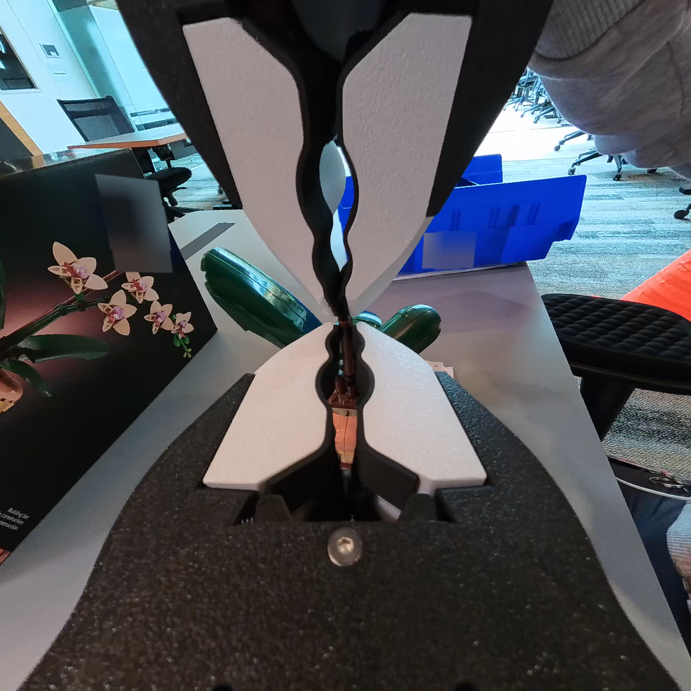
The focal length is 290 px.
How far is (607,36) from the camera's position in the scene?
116 mm

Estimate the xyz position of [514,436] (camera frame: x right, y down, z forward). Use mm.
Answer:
(43, 23, 73)

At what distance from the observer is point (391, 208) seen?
8.6 centimetres

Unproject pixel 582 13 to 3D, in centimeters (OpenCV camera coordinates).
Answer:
(9.0, -12.6, 11.0)

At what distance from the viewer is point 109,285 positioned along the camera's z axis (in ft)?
0.753

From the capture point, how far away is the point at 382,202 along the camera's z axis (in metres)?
0.085

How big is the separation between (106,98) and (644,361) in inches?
143.75

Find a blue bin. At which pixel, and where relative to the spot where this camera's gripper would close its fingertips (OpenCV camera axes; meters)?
[505, 224], offset (0.192, -0.137, 0.204)

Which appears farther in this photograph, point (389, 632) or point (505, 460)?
point (505, 460)

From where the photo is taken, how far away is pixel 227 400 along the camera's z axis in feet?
0.281

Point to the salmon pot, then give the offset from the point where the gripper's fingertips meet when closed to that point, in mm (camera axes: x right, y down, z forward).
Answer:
(346,430), offset (0, 75, 82)

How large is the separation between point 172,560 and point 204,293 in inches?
17.42

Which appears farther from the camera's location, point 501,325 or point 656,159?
point 501,325

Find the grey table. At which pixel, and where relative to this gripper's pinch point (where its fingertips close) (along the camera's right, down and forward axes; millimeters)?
(467, 336), offset (130, -1, 164)

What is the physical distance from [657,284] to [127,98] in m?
6.119

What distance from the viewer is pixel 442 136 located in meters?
0.071

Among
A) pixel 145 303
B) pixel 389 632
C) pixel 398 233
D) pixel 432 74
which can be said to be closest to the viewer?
pixel 389 632

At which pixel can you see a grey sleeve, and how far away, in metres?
(617, 75), 0.133 metres

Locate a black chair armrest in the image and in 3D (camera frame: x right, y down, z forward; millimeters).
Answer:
(617, 336), at (320, -10, 342)

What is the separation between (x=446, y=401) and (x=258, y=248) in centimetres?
53.5

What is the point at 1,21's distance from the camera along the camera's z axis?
10.449ft

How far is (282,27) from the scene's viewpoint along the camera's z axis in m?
0.069
